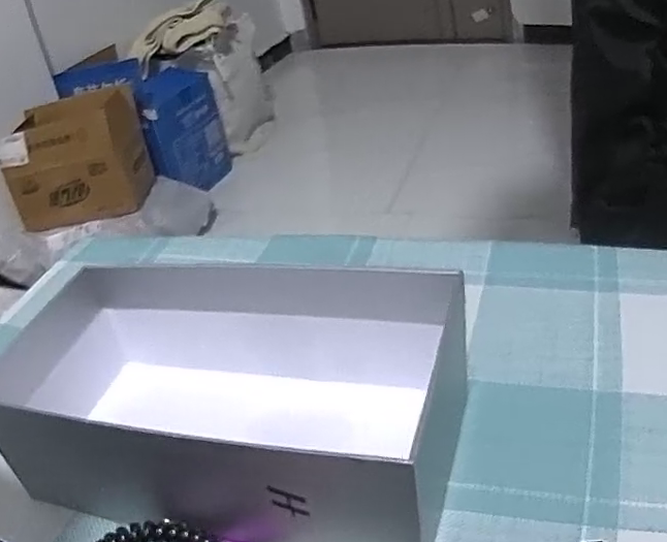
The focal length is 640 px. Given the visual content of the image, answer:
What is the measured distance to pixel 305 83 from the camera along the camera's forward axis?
85.29 inches

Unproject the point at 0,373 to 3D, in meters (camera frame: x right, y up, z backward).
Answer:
(-0.140, -0.040, -0.239)

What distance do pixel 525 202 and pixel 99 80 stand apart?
952mm

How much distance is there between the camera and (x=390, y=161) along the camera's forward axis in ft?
4.975

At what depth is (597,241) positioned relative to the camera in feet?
1.721

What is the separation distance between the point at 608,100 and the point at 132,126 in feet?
3.289

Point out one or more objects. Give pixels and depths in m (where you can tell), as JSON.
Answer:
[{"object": "grey box", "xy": [217, 458], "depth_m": 0.185}, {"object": "bracelet", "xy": [175, 529]}]

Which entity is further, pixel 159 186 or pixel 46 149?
pixel 159 186

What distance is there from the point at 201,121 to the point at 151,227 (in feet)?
1.268

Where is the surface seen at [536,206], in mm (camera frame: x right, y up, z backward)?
(409, 136, -1243)

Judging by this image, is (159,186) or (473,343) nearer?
(473,343)

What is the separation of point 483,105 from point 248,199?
76.5 centimetres

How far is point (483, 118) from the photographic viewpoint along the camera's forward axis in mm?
1673

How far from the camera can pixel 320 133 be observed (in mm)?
1726

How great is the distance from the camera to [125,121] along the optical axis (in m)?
1.196

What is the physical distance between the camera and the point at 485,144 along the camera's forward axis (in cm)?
153.0

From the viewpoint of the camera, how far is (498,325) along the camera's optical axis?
0.997ft

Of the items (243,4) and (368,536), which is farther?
(243,4)
